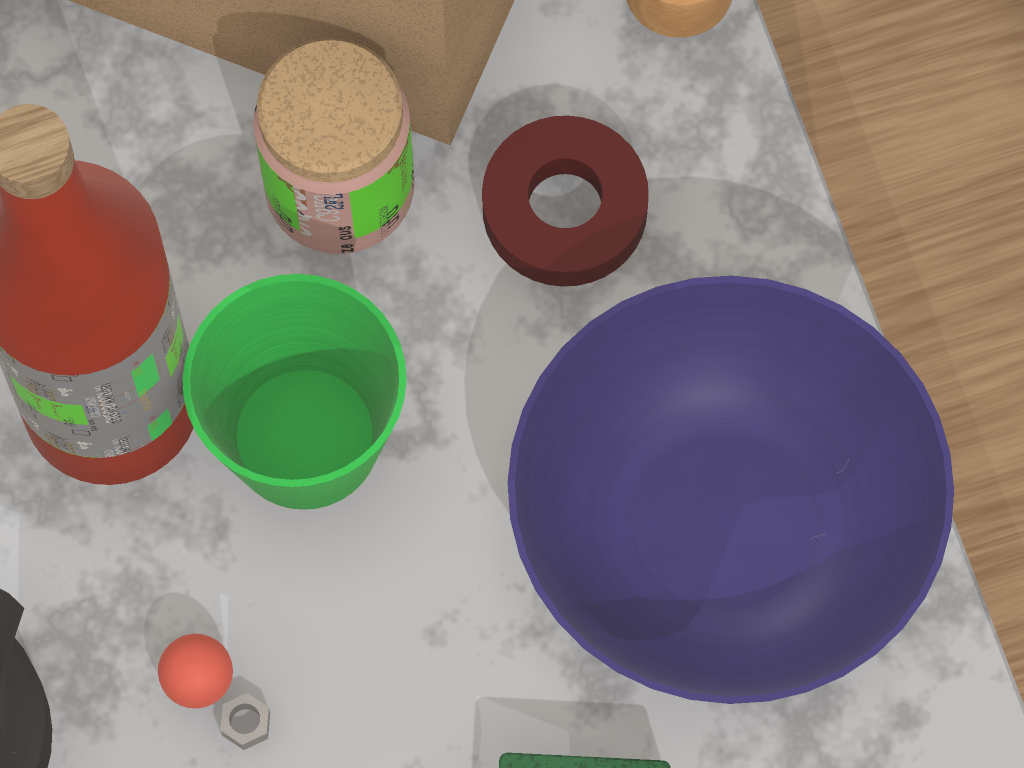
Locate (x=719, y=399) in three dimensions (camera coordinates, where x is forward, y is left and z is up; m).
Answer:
(1.719, -0.088, -0.007)

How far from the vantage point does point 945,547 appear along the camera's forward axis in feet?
5.41

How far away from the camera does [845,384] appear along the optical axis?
1700mm

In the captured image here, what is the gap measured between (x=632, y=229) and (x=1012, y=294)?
2.999 feet

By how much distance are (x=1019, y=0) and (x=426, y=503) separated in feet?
3.50

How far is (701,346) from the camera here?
5.605ft

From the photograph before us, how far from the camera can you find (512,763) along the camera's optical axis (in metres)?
1.65

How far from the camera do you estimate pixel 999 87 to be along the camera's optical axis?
2650mm

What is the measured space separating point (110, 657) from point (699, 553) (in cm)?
25.1

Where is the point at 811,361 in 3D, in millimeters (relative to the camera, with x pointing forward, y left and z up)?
(1704, -126, 9)

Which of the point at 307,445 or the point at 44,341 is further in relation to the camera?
the point at 307,445

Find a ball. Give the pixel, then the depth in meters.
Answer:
(195, 671), 1.662 meters

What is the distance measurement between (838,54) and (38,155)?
4.204ft

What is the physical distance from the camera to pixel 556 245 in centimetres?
173.0

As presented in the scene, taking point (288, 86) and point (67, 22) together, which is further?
point (67, 22)

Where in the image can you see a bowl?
[730, 489]

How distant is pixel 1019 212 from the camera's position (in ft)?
8.61

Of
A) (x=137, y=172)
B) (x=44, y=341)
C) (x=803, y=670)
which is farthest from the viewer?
(x=137, y=172)

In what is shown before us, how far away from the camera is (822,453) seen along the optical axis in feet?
5.62
